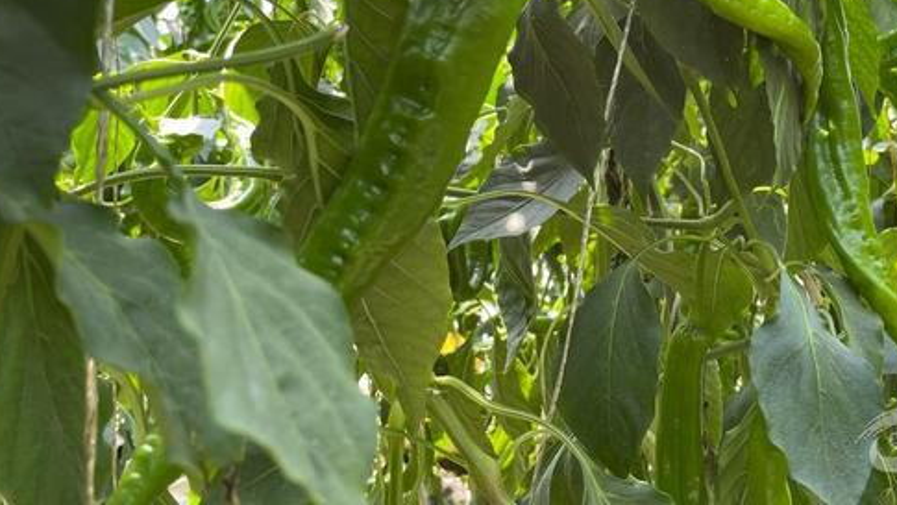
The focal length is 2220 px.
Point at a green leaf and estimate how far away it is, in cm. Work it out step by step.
Position in the image: (137, 326)
Edges: (69, 206), (217, 463)
Span in pixels = √((217 - 69)² + (463 - 206)²) = 297 px
Actual span ≈ 9.8 cm
Distance from the camera = focal length × actual span / span in pixels = 2220 × 9.8 / 297 = 73.3 cm
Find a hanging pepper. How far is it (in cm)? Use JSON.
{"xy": [851, 193], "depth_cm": 115.5}
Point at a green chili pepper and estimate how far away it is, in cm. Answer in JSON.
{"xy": [437, 45], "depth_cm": 87.7}
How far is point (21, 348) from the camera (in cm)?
83.4
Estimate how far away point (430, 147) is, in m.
0.87
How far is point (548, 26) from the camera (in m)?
1.11
